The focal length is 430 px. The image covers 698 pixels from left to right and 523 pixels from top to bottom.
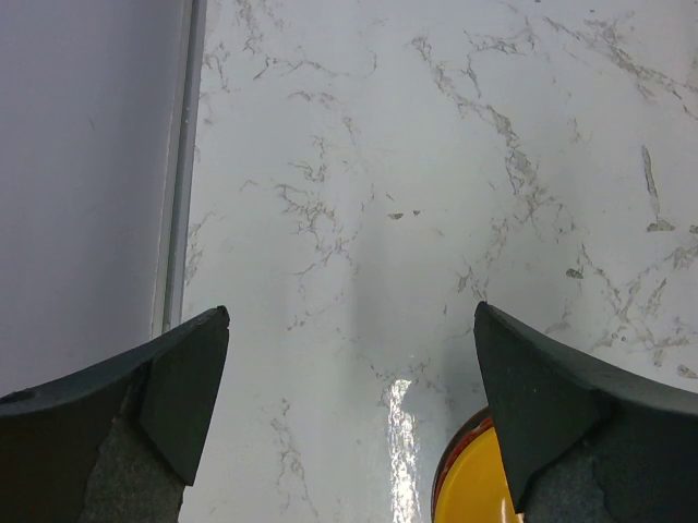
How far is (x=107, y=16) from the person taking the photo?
0.354 metres

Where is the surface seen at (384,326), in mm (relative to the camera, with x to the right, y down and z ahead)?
(20, 45, 302)

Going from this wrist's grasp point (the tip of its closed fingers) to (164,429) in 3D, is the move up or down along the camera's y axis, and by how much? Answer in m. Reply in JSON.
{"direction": "down", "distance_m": 0.021}

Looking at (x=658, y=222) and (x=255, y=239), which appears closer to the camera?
(x=658, y=222)

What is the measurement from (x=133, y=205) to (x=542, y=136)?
0.342 meters

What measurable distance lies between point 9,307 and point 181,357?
0.238 metres

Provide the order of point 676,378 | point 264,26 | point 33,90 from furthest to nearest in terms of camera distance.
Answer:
1. point 264,26
2. point 33,90
3. point 676,378

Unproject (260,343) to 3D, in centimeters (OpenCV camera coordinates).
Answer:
(-7.1, 6.0, 31.9)

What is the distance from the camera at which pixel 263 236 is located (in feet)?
1.099

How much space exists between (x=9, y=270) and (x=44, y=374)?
76 millimetres

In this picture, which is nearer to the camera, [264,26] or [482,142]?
[482,142]

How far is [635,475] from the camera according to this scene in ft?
0.211

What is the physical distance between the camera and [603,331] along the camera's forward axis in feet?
0.889

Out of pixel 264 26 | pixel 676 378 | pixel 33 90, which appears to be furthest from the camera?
pixel 264 26

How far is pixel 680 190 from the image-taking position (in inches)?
10.91

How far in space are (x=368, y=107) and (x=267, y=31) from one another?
0.124m

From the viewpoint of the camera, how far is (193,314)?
33.5 cm

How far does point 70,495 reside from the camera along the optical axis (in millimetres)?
69

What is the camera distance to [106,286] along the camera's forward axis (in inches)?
13.71

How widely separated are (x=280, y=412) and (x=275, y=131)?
0.724ft

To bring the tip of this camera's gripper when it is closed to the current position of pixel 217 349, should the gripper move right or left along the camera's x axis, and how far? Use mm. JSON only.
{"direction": "left", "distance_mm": 43}

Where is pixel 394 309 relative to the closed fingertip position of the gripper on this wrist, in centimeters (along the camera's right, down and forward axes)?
(2.9, 1.5, 15.3)

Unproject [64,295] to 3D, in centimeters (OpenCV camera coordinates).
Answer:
(-21.2, 2.4, 30.9)

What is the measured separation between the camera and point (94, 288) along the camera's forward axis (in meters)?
0.336

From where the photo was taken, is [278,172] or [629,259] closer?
[629,259]

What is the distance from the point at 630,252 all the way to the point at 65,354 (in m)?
0.399

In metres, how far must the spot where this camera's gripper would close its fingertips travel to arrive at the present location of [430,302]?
0.158
